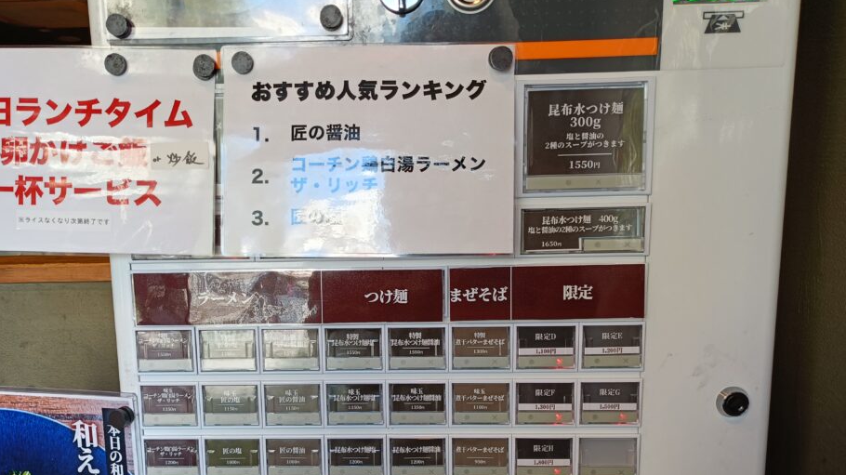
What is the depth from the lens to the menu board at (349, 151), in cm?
71.4
